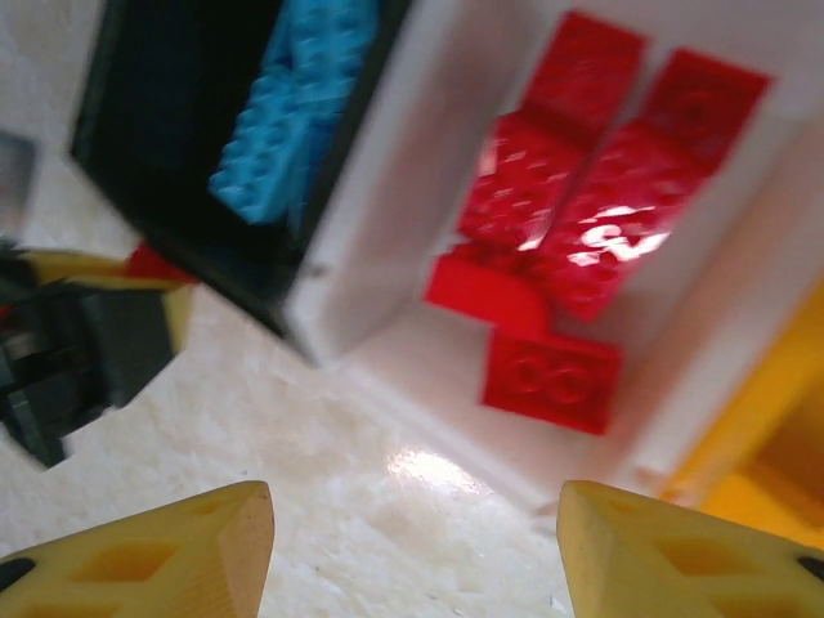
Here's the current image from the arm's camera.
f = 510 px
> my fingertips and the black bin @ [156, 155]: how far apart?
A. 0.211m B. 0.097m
A
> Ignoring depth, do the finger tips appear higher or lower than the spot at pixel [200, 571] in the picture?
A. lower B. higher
B
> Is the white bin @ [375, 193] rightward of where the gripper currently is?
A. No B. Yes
A
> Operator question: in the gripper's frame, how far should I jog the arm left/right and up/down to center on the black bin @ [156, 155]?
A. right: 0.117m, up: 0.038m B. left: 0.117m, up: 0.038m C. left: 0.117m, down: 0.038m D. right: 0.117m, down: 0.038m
B
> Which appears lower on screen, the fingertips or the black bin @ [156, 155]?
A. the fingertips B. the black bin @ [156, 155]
A
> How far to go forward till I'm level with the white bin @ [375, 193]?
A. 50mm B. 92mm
B
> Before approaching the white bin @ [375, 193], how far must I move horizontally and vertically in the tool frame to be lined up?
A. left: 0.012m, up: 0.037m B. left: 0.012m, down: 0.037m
A
